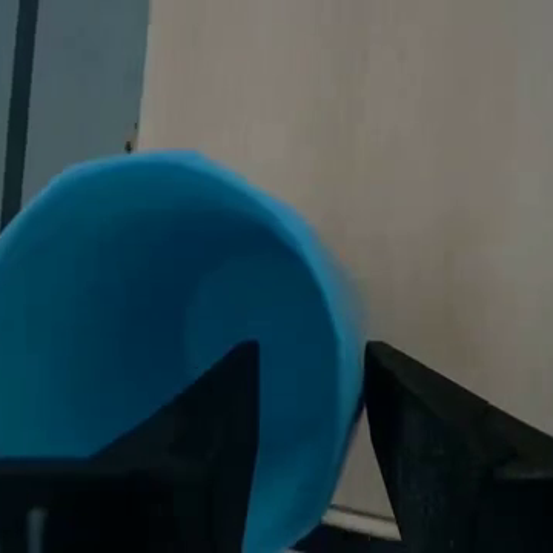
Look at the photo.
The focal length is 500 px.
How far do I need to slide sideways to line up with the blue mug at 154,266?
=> My estimate is 4.2 centimetres to the left.
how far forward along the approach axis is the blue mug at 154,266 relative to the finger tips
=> I'd say 2.9 centimetres.
